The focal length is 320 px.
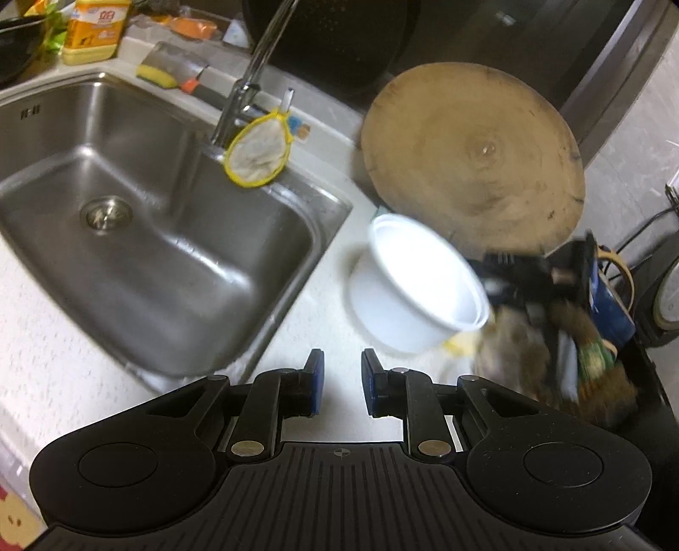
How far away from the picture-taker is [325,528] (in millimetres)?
40

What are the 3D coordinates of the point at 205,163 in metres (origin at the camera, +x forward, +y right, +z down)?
(0.460, -0.220, -0.189)

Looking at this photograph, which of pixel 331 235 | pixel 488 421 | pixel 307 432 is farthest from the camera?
pixel 331 235

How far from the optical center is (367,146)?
482 mm

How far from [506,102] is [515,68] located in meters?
0.14

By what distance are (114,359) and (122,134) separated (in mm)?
572

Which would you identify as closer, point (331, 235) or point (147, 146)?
point (331, 235)

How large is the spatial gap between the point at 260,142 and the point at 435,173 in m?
0.27

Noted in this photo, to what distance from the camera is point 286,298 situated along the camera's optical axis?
1.006ft

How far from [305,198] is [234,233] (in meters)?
0.13

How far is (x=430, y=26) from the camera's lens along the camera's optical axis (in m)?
0.44

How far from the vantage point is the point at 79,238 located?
1.385ft

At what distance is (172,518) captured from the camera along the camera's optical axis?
1.44 inches

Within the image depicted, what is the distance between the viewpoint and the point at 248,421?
0.07m

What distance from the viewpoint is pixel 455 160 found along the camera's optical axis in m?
0.46

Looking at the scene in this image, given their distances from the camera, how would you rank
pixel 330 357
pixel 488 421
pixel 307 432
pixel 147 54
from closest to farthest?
pixel 488 421, pixel 307 432, pixel 330 357, pixel 147 54

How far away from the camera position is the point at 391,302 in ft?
0.92

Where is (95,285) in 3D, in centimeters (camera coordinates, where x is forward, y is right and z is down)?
(39.5, -39.1, 1.0)

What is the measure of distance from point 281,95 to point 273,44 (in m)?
0.15

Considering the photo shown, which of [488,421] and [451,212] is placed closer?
[488,421]

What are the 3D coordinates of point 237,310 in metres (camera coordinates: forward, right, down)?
(0.499, -0.169, 0.051)

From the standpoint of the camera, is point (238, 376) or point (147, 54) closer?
point (238, 376)

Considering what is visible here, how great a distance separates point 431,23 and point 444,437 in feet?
2.18
